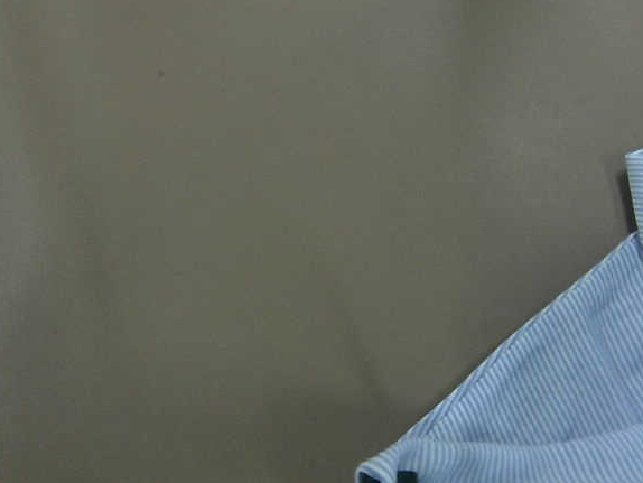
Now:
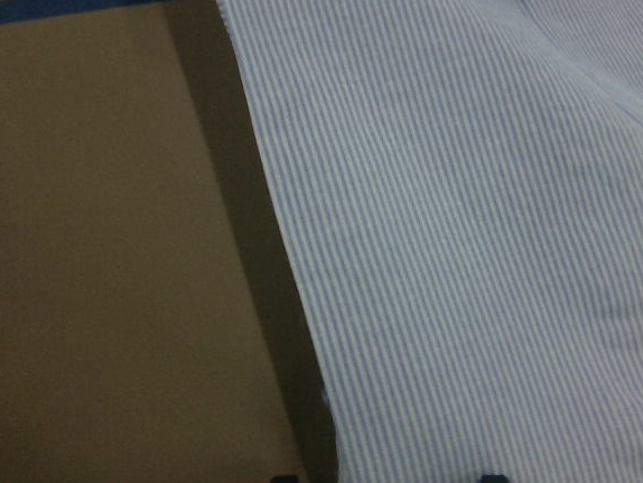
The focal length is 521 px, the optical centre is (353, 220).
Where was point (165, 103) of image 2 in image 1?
out of view
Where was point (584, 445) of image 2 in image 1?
out of view
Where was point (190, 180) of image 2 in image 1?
out of view
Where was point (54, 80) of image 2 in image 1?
out of view
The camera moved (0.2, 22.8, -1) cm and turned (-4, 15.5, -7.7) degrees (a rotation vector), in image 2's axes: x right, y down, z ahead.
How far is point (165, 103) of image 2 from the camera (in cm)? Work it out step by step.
Match in image 1: out of view, so can't triangulate
Depth by eye ≈ 18.3 cm
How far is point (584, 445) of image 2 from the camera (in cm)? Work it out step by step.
Match in image 1: out of view, so can't triangulate
Depth by eye ≈ 16.1 cm
